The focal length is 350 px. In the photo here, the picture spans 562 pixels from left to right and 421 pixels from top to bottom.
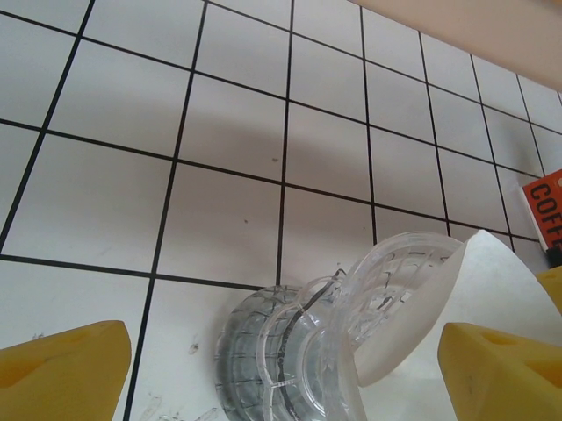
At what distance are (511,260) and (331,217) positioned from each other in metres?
0.20

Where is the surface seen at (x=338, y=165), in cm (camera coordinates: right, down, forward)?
(6.1, -4.9, 36.1)

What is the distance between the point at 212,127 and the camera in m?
0.32

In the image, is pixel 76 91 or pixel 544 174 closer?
pixel 76 91

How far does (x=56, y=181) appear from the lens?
0.26 m

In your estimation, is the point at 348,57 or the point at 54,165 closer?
the point at 54,165

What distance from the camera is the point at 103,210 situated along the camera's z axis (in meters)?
0.26

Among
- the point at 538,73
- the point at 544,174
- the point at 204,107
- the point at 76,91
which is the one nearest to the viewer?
the point at 76,91

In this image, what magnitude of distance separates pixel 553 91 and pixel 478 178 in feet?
1.04

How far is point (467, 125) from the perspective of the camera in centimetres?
46.7

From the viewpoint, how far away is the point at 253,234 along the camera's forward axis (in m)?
0.30

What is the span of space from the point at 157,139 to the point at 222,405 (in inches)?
8.55

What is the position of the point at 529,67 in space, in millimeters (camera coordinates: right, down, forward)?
(407, -237, 560)

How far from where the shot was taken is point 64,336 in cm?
8.1

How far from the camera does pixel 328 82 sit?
398mm

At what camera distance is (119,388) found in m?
0.09

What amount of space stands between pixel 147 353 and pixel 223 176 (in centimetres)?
15.3
